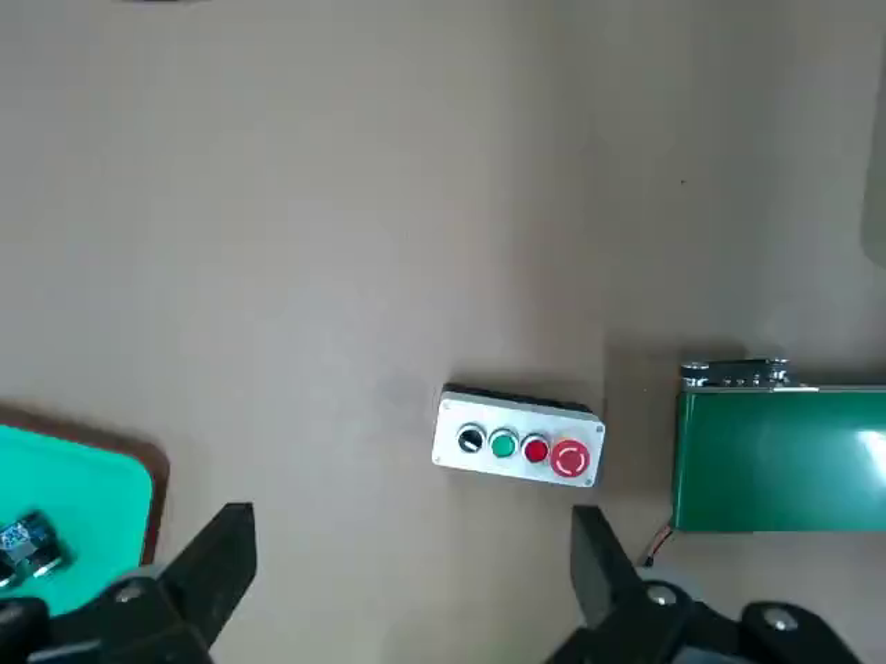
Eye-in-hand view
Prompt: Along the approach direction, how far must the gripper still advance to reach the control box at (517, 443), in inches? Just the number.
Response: 14.8

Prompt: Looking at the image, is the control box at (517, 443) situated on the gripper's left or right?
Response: right

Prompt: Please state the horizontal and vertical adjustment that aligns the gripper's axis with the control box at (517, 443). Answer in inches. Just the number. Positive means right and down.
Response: [2.9, 4.0]

